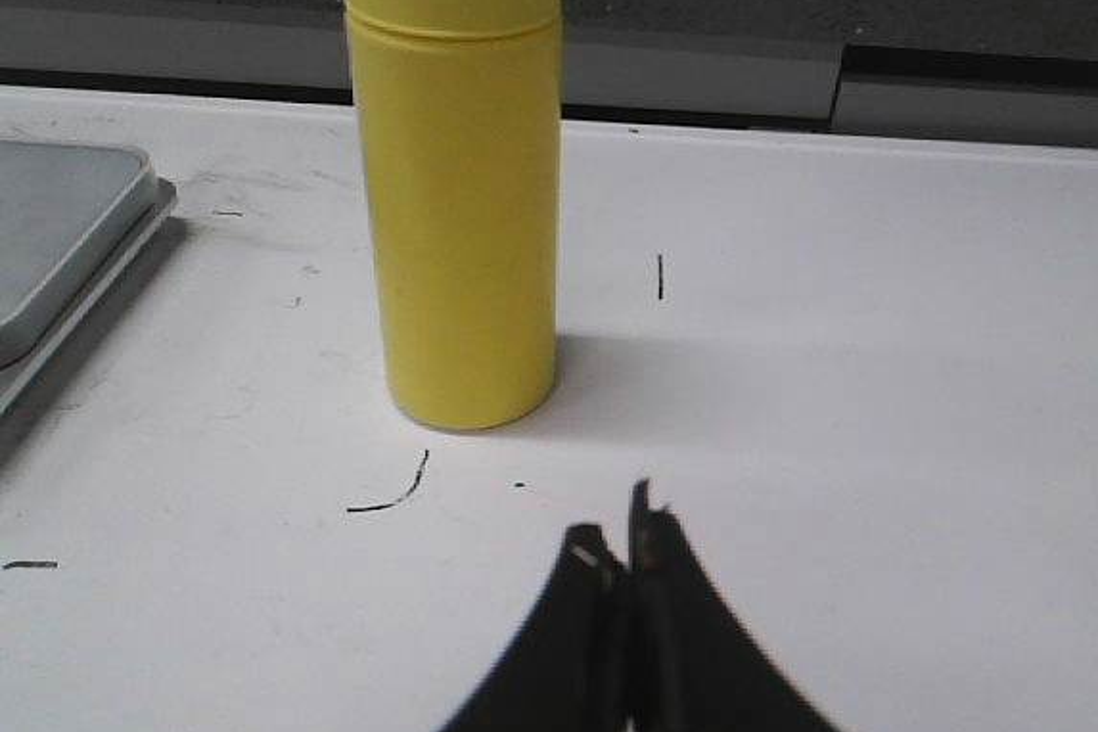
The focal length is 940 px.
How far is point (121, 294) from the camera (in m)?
0.394
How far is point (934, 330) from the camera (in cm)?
40.7
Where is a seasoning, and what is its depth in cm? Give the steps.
Pixel: (462, 184)
Edges: (365, 165), (561, 160)
Size in the image = sqrt((561 - 365)**2 + (165 - 160)**2) = 196 px
Physical size ~ 5.9 cm
Depth = focal length * physical size / size in the image = 940 * 5.9 / 196 = 28.3 cm
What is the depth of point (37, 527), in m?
0.293
